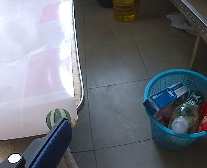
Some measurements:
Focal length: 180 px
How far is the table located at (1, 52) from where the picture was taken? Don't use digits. Thirty-one centimetres
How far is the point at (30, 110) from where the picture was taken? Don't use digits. Twenty-two centimetres
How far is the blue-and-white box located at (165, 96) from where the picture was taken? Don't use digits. Fifty centimetres
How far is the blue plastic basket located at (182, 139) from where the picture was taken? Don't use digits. Forty-four centimetres
